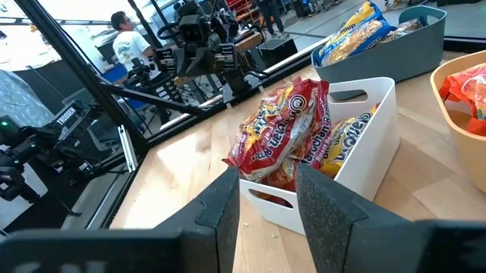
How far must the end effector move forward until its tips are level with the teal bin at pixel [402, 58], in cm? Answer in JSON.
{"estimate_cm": 32.2}
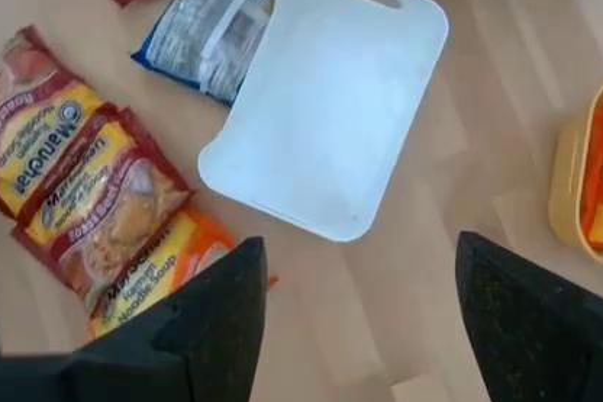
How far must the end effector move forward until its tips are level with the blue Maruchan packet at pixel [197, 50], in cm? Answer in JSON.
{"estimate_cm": 32.2}
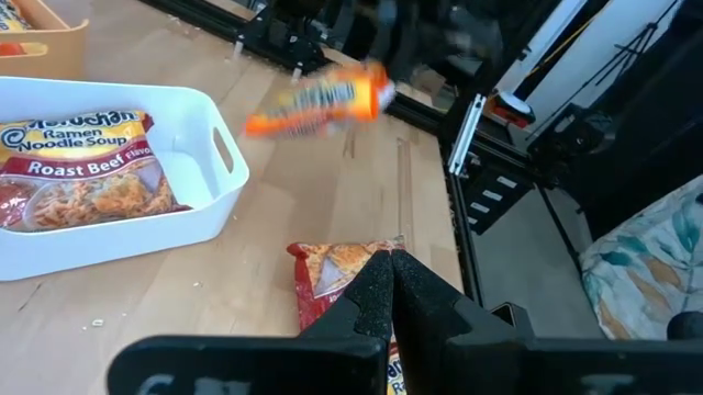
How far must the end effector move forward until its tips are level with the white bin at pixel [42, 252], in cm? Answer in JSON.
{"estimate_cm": 12.0}
